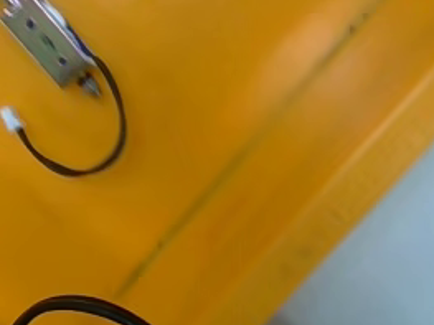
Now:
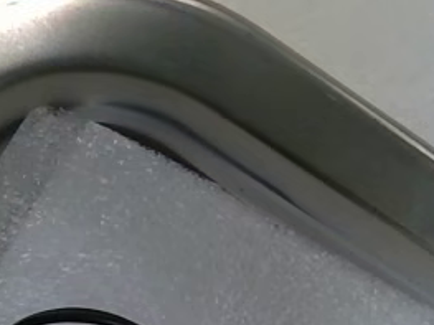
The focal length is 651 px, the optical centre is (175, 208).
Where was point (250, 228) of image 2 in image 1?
out of view
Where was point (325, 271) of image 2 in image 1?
out of view
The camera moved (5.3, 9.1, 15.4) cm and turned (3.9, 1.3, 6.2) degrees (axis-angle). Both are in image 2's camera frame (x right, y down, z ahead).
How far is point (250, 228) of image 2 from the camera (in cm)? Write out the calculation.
Same point in image 1: out of view, so can't triangulate
Estimated depth ≈ 11.4 cm
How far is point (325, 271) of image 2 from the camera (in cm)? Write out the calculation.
Same point in image 1: out of view, so can't triangulate
Estimated depth ≈ 11.7 cm
